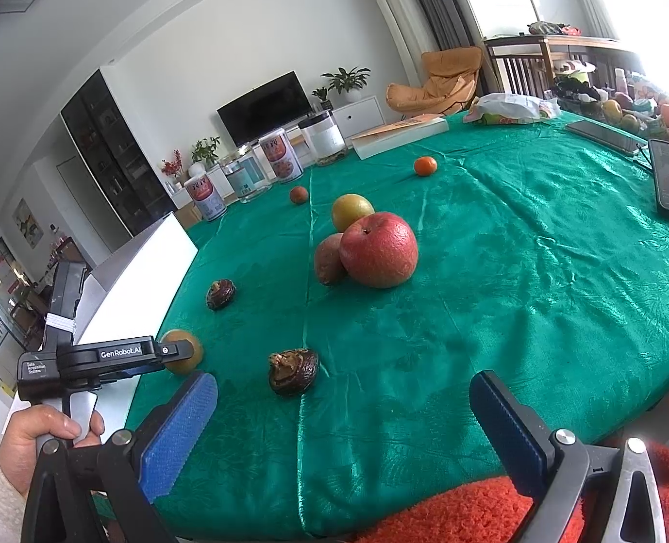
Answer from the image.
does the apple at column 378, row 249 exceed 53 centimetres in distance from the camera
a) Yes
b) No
b
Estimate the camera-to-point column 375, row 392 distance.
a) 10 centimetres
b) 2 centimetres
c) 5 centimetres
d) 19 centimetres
d
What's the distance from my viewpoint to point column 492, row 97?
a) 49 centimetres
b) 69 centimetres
a
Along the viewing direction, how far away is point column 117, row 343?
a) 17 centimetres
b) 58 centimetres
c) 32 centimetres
a
